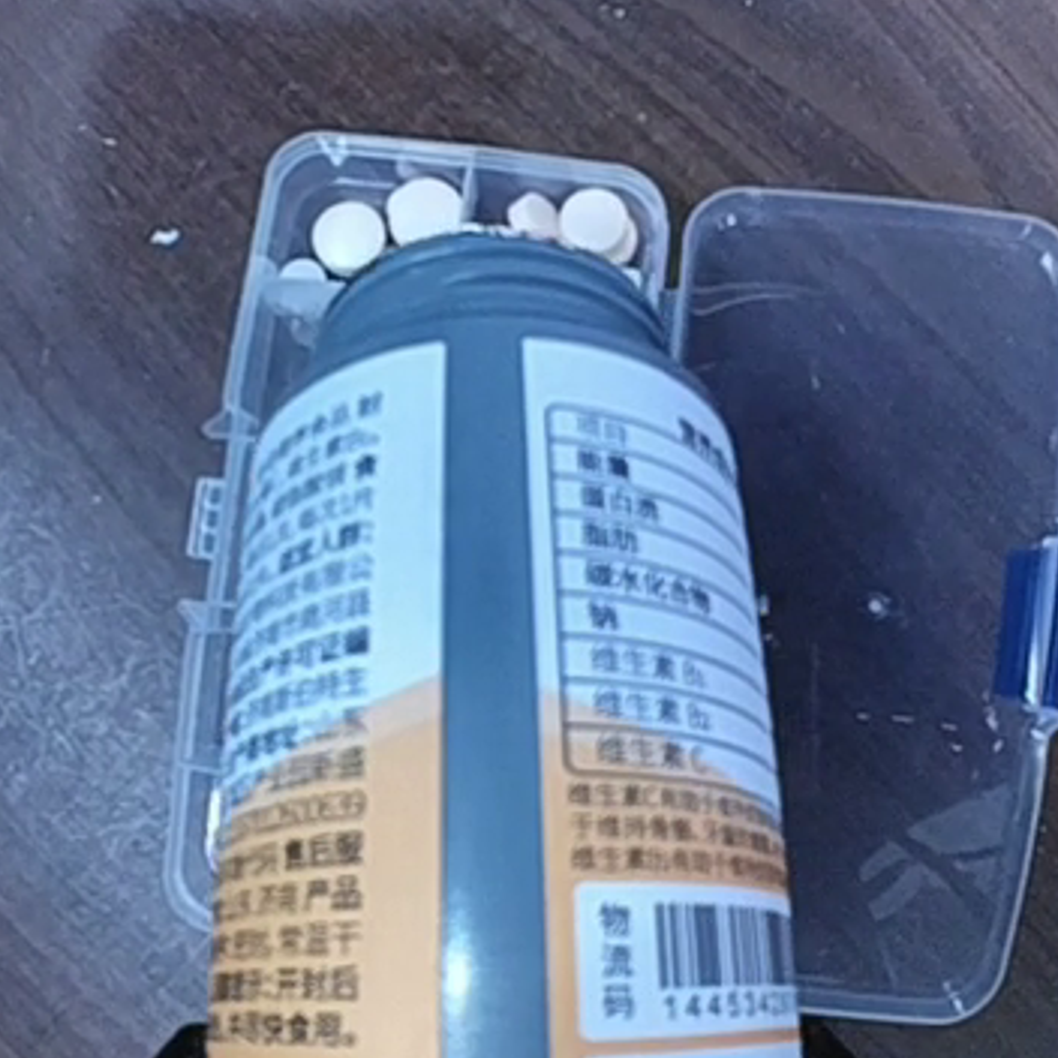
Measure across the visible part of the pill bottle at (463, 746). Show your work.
Actual size ~ 4.5 cm
Opposite edges: (226, 746), (770, 746)
Apparent size = 770 - 226 = 544 px
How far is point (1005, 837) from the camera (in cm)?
16.3
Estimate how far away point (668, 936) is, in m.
0.07
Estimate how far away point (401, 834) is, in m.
0.07
